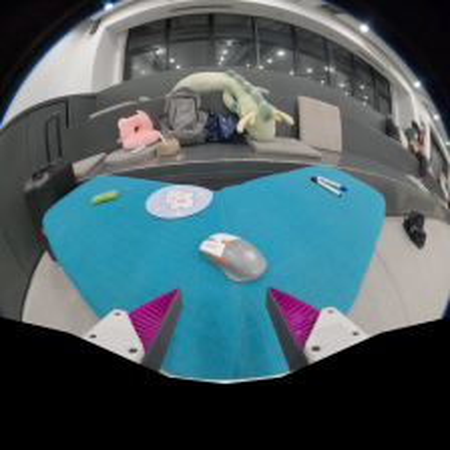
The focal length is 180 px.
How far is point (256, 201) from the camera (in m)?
0.487
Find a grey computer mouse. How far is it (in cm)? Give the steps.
Pixel: (234, 256)
Edge pixels: (221, 270), (247, 242)
Apparent size = √((247 - 221)² + (270 - 242)²) = 38 px
Physical size ≈ 6.4 cm
Distance = focal length · physical size / apparent size = 180 · 6.4 / 38 = 30.3 cm
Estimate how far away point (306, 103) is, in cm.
106.9
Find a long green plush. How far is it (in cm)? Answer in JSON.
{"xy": [242, 97], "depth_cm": 95.3}
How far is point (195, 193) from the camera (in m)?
0.522
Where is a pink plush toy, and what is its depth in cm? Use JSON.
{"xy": [137, 129], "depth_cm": 106.1}
